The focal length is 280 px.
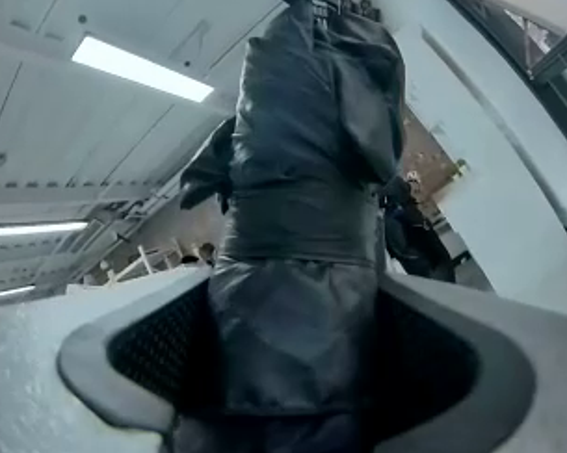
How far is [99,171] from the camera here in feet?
10.046

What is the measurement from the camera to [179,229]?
4060mm

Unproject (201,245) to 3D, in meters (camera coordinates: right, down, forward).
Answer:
(-1.111, 0.290, 3.906)

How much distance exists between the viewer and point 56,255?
418.0 cm

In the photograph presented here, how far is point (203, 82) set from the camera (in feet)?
6.490

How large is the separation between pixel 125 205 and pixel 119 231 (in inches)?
19.55

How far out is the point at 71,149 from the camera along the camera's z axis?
2.407 m

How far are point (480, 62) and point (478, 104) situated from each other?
283 millimetres

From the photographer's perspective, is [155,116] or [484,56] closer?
[484,56]

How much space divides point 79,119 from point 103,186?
145.3 cm

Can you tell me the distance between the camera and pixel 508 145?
4.534ft

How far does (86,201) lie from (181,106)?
1.763m

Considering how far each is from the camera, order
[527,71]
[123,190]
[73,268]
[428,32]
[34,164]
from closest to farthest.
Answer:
[527,71]
[428,32]
[34,164]
[123,190]
[73,268]

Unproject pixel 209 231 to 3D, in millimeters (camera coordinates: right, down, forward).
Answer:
(-997, 83, 3836)

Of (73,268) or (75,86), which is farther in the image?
(73,268)

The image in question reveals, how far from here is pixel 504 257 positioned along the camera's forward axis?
5.005 ft

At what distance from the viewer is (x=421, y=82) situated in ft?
4.961
